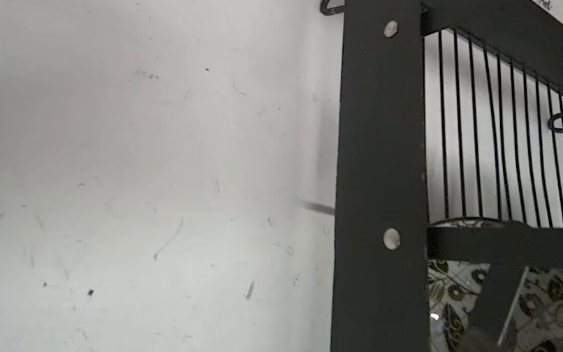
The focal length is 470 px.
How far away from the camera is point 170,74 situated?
21.8 cm

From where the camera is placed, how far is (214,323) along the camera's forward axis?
0.222 m

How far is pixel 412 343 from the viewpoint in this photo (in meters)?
0.195

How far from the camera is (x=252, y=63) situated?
250 millimetres

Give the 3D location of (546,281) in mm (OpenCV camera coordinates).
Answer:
(118, 41, 243)

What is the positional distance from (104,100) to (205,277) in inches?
3.41

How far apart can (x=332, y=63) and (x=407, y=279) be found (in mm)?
134

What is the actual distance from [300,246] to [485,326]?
0.315 feet

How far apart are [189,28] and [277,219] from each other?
10.1 cm

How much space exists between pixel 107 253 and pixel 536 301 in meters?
0.199

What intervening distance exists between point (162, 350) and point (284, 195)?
0.091m

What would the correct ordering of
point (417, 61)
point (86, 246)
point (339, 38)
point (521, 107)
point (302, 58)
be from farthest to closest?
point (521, 107)
point (339, 38)
point (302, 58)
point (417, 61)
point (86, 246)

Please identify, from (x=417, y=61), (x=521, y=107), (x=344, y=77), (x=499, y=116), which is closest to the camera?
(x=417, y=61)

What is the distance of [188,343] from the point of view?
0.700 feet

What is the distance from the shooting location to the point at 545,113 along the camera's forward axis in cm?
44.1

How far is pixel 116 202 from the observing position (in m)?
0.197

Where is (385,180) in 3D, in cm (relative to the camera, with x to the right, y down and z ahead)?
(4.4, 0.0, 21.9)

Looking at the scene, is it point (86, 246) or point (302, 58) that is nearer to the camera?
point (86, 246)

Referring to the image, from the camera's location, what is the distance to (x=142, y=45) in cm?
20.9

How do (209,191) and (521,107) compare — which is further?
(521,107)

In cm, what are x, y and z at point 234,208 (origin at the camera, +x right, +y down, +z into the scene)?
(-2.4, 1.3, 23.4)

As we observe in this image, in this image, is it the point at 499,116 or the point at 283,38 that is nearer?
the point at 283,38

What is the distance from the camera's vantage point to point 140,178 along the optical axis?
0.671ft
